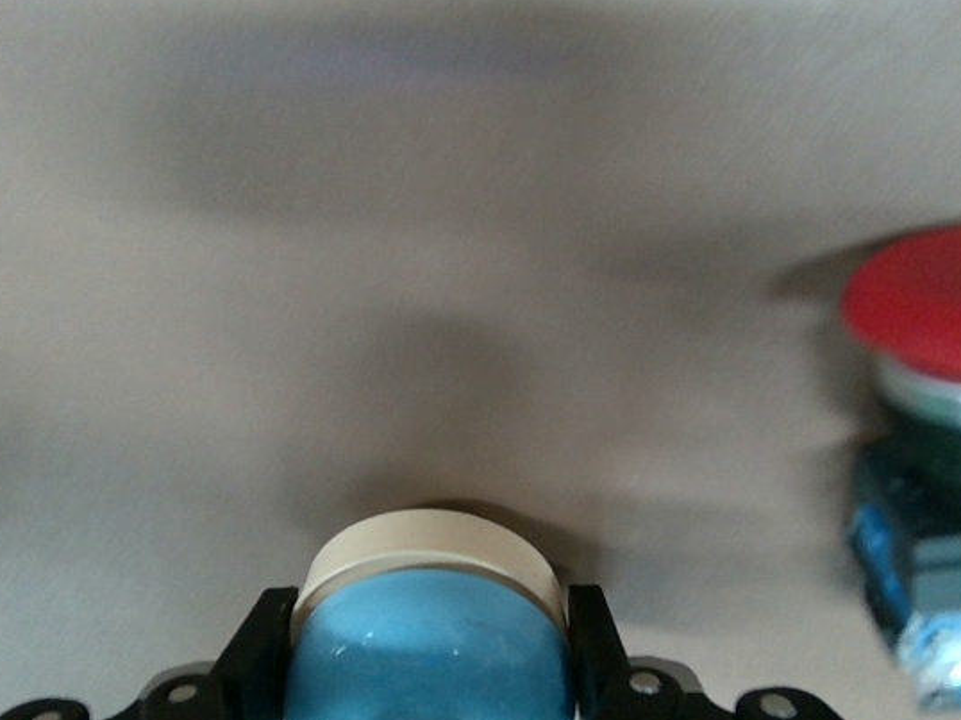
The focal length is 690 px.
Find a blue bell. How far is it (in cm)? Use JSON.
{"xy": [433, 665], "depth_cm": 11.4}
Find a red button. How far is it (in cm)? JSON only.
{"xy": [956, 451], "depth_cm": 9.9}
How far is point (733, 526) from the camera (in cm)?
14.1
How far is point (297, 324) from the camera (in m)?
0.136
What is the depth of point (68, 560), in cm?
17.5
